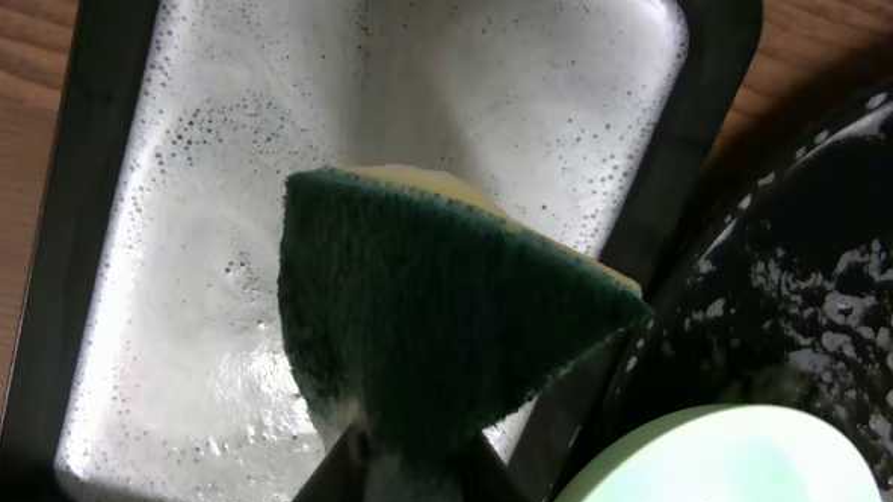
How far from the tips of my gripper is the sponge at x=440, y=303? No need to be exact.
The sponge at x=440, y=303 is 3 cm away.
